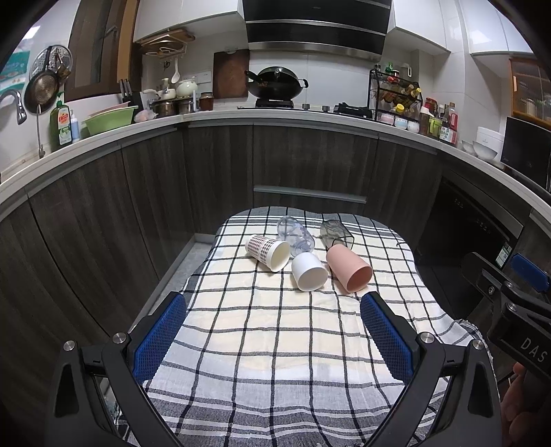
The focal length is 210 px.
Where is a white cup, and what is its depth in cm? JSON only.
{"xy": [309, 271], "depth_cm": 40.6}
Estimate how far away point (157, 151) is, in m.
0.774
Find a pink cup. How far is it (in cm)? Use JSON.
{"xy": [349, 269], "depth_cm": 41.2}
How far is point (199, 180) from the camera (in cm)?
108.1
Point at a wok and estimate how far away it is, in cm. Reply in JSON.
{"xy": [277, 84], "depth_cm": 89.3}
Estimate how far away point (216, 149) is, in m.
0.975
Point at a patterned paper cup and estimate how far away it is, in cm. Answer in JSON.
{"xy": [268, 252], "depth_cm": 45.7}
